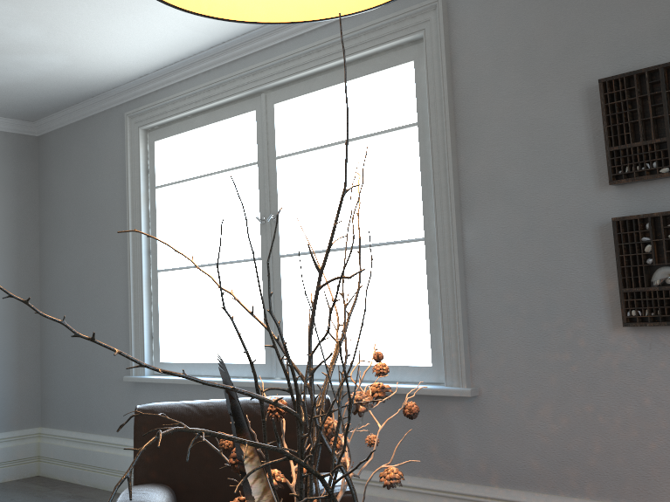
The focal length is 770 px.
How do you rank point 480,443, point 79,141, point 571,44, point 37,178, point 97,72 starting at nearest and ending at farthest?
1. point 571,44
2. point 480,443
3. point 97,72
4. point 79,141
5. point 37,178

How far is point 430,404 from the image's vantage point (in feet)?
11.8

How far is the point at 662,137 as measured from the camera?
293 cm

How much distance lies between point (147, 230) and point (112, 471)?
1648 mm

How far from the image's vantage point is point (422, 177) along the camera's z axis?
3700mm

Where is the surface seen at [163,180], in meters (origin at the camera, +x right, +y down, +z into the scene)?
(-1.18, -0.49, 5.29)

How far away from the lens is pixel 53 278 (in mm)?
5888

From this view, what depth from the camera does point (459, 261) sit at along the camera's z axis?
3468 millimetres

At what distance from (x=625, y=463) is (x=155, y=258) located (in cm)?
319

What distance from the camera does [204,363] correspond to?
15.5 ft

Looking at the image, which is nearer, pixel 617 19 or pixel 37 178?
pixel 617 19

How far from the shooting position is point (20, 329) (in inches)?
232

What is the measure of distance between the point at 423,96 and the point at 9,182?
12.1ft

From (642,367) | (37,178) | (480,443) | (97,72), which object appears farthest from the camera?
(37,178)

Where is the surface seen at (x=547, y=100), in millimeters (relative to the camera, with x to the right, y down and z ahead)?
(882, -626, 3251)

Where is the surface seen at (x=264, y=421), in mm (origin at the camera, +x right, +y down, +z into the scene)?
(-99, 238, 1082)

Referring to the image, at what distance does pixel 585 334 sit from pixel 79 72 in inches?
138

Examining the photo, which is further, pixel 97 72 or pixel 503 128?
pixel 97 72

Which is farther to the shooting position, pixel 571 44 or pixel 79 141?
pixel 79 141

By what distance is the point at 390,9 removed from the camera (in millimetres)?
3807

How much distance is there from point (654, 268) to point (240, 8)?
2.11 m

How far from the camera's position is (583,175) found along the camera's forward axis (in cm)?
314

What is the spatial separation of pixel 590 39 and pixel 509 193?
695 mm
